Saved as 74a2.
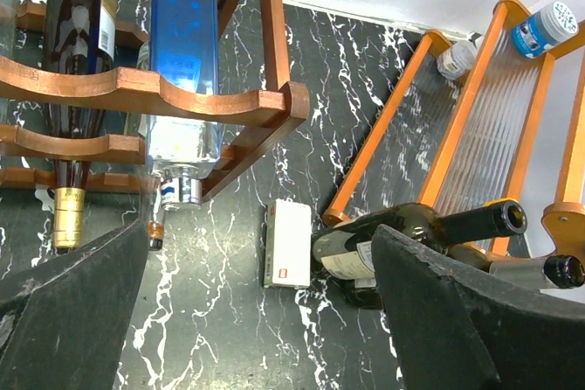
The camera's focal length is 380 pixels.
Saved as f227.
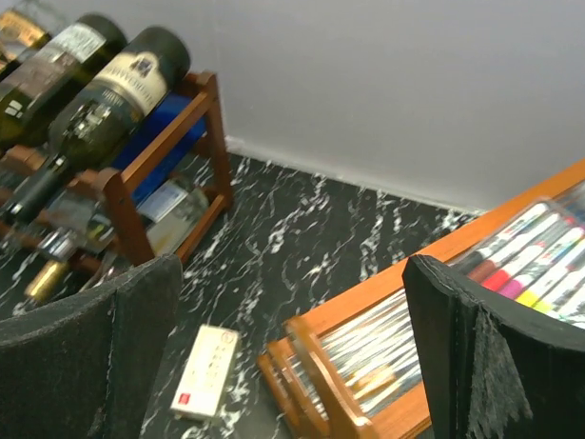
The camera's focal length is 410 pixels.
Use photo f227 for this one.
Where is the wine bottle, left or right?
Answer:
left
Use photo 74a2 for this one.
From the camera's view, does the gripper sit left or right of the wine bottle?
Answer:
left
